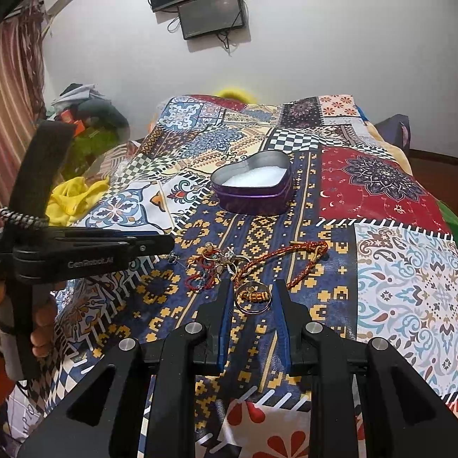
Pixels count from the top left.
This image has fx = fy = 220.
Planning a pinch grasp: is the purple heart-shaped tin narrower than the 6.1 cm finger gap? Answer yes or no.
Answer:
no
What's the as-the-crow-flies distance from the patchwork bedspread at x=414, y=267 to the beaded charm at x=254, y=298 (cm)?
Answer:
The distance from the patchwork bedspread to the beaded charm is 12.9 cm.
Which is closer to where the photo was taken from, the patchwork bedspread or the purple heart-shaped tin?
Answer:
Measured from the camera, the closer of the patchwork bedspread and the purple heart-shaped tin is the patchwork bedspread.
